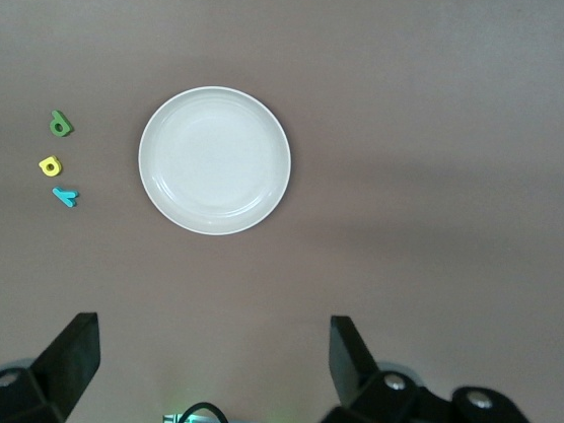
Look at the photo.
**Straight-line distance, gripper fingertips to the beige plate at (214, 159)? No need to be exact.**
about 0.38 m

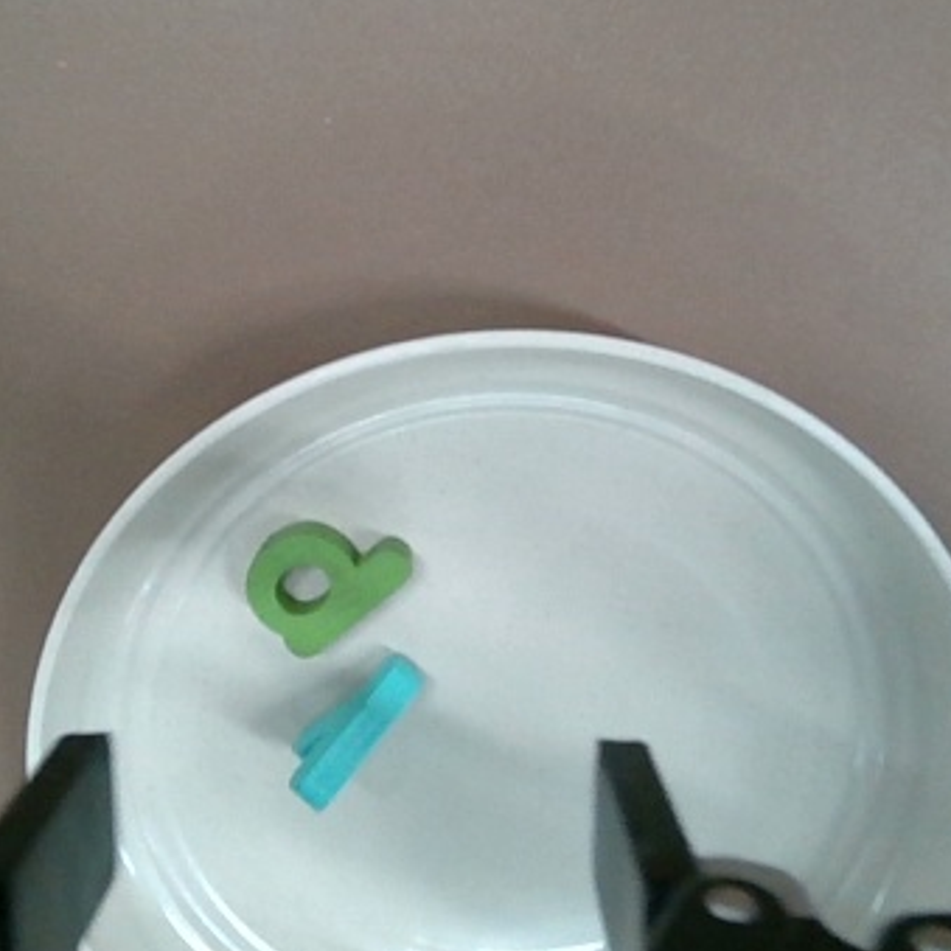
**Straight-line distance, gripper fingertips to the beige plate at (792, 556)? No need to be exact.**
about 0.11 m

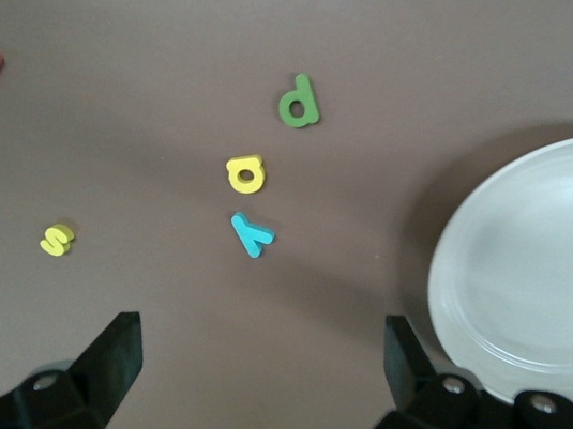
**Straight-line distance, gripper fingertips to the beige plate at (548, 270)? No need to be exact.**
about 0.22 m

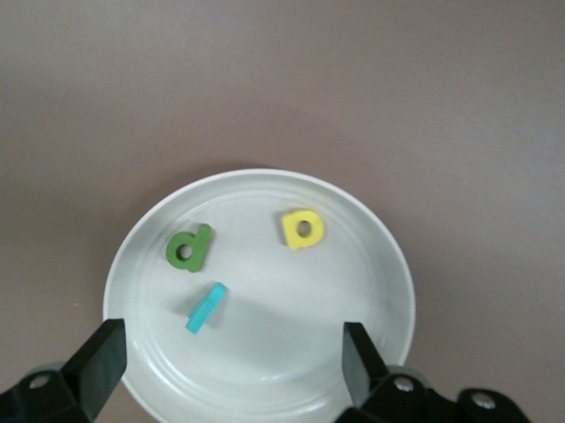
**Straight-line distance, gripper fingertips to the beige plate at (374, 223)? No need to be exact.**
about 0.11 m

